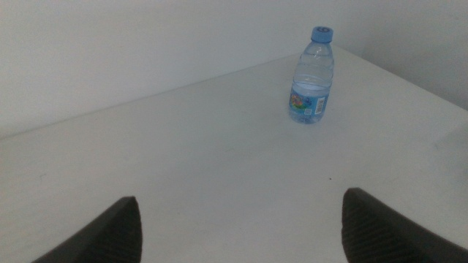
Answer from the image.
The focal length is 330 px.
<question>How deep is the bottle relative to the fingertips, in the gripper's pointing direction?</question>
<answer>42.8 cm</answer>
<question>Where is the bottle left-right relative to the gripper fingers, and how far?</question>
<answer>Right by 12.2 cm</answer>
